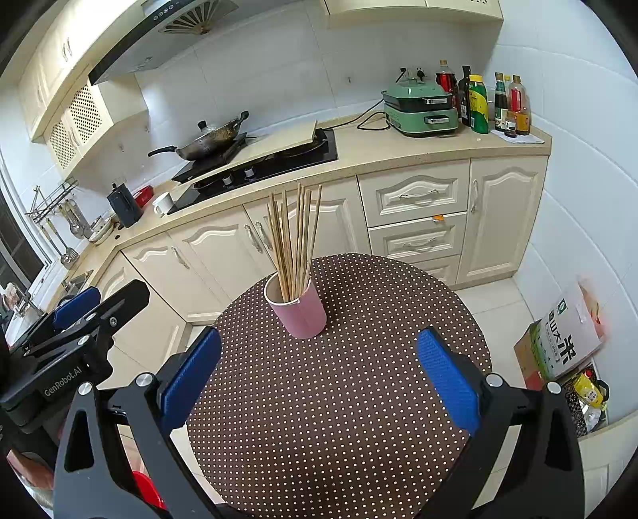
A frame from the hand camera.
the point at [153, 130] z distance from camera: 1.06 m.
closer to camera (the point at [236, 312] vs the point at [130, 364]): The point at [236, 312].
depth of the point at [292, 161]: 0.84 m.
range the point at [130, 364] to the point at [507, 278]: 2.06 m.
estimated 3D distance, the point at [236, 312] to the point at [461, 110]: 1.10 m.
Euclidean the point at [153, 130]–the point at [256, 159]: 0.84 m.
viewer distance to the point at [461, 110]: 0.75 m.
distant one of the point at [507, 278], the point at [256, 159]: The point at [507, 278].
